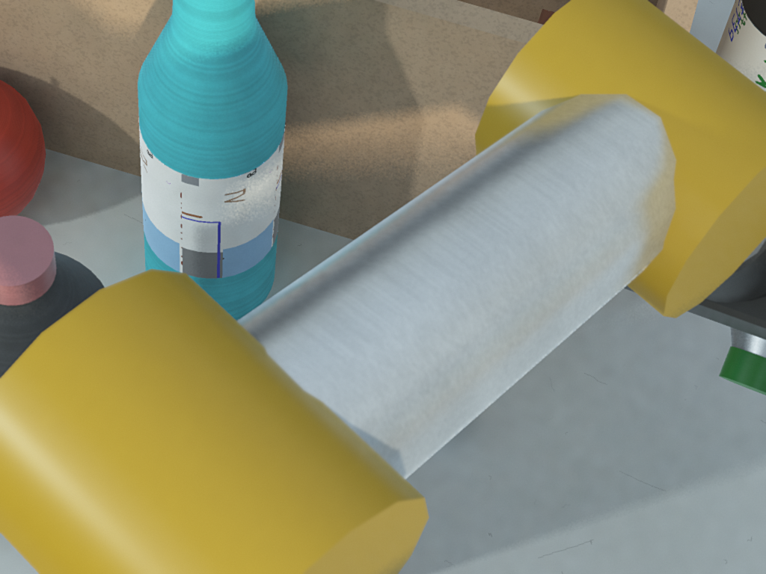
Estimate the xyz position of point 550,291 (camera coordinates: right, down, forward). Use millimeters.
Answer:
(41, 1, 446)

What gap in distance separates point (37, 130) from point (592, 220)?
424 millimetres

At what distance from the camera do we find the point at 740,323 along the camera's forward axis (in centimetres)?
65.4

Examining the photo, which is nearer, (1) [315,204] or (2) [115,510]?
(2) [115,510]

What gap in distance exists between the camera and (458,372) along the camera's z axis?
1.367 feet

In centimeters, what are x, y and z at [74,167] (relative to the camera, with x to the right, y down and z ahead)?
(-14.7, -5.7, 87.8)

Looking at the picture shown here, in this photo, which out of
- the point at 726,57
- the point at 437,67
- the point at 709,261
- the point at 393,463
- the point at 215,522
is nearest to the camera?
the point at 215,522

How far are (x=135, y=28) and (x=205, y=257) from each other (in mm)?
102

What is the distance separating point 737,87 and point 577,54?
4.5 centimetres

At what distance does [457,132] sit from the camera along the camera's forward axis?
780 mm

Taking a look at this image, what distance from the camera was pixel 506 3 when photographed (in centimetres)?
95.3

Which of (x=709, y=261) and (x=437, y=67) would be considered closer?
(x=709, y=261)

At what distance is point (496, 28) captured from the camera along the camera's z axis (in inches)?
28.52

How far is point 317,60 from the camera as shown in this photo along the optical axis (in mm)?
768

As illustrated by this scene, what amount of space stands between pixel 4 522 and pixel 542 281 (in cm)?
14.3

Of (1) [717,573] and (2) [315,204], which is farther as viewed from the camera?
(2) [315,204]

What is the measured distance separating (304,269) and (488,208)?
1.370 ft

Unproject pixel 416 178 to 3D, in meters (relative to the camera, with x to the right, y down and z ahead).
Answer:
(0.015, -0.048, 0.815)

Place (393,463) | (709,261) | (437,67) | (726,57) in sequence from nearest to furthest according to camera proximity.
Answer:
(393,463) → (709,261) → (437,67) → (726,57)

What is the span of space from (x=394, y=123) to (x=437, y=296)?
377mm

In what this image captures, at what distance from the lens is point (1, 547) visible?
772mm

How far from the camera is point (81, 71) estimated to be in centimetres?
82.2

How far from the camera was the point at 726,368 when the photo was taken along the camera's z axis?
745mm
